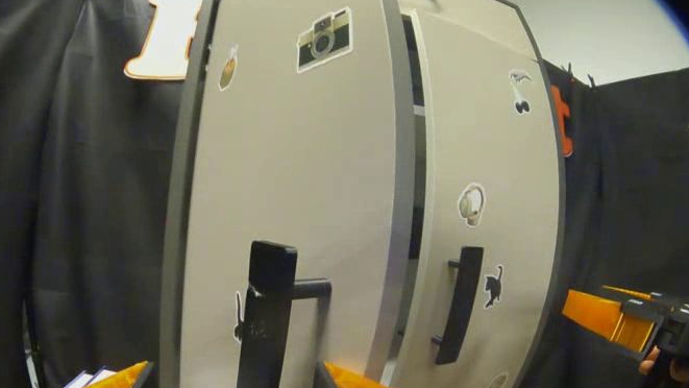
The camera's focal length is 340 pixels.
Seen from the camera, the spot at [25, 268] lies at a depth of 42cm.
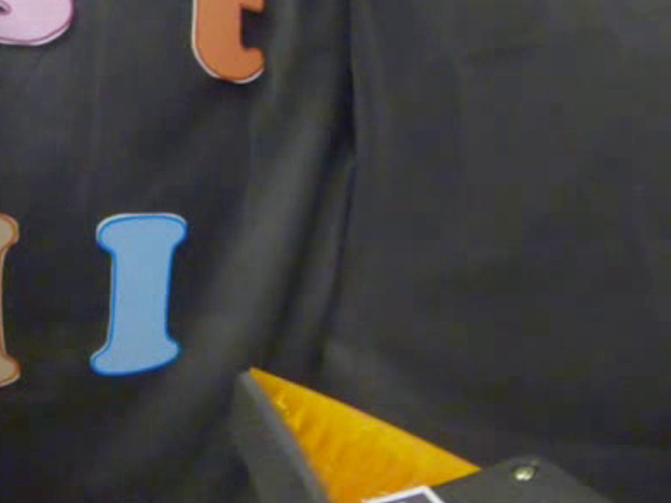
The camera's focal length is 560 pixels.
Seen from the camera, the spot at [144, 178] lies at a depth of 83cm.
